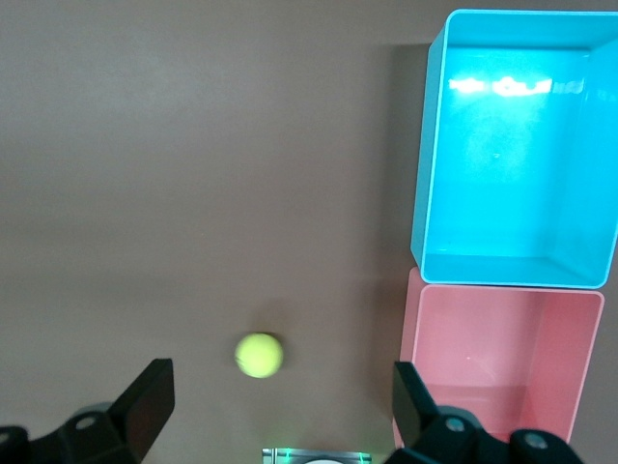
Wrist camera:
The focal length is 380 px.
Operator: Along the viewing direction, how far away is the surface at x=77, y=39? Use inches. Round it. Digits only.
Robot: 21
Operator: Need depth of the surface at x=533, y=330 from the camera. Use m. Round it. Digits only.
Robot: 0.61
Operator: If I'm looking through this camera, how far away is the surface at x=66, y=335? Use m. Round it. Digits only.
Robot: 0.64
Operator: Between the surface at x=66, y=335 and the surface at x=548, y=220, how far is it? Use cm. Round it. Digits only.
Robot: 81
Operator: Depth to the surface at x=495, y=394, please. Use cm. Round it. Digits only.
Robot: 64
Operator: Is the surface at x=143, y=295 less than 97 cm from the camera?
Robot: Yes
